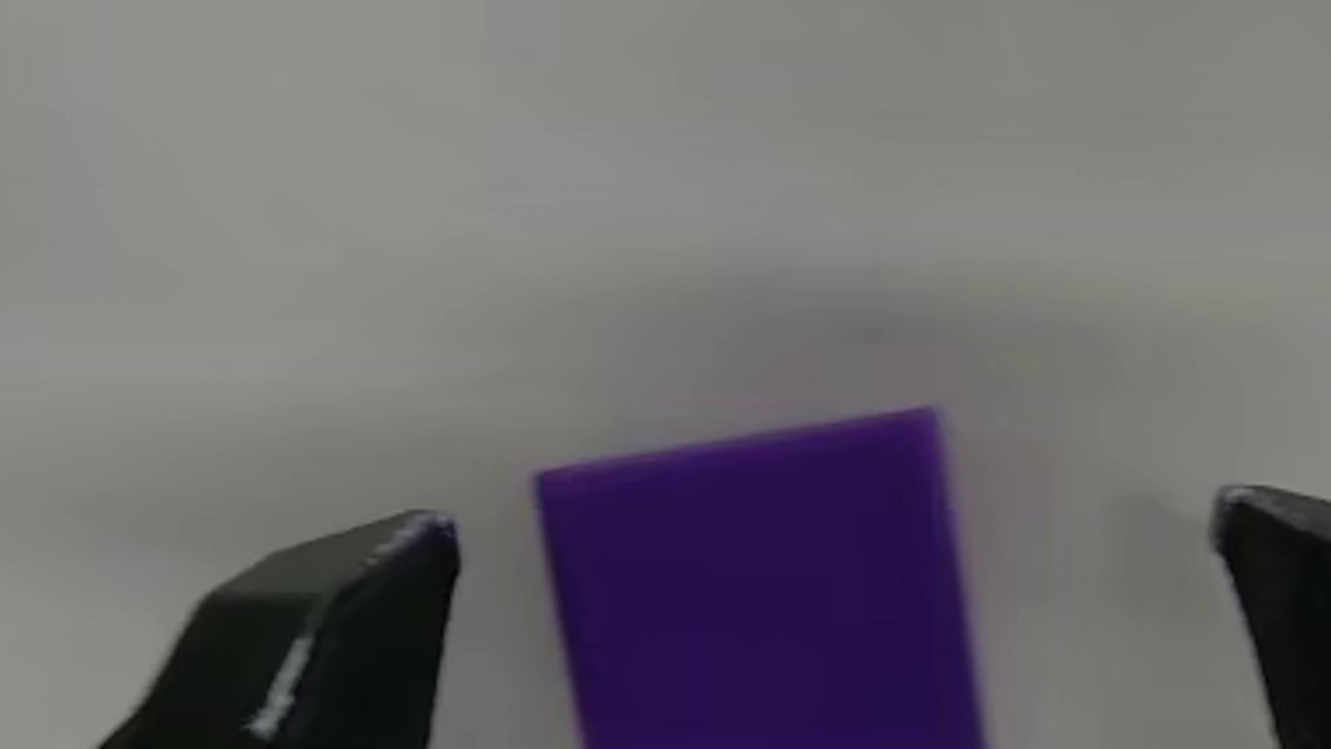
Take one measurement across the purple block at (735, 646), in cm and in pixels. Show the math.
Actual size ~ 2.8 cm
Edges: (575, 673), (961, 609)
Size in the image = sqrt((961 - 575)**2 + (673 - 609)**2) = 391 px
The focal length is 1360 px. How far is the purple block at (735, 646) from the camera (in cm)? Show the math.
Depth = focal length * actual size / size in the image = 1360 * 2.8 / 391 = 9.7 cm
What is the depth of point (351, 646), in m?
0.076
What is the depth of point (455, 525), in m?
0.103
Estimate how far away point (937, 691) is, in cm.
9.6
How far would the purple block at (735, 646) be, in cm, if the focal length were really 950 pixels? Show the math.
Depth = focal length * actual size / size in the image = 950 * 2.8 / 391 = 6.8 cm
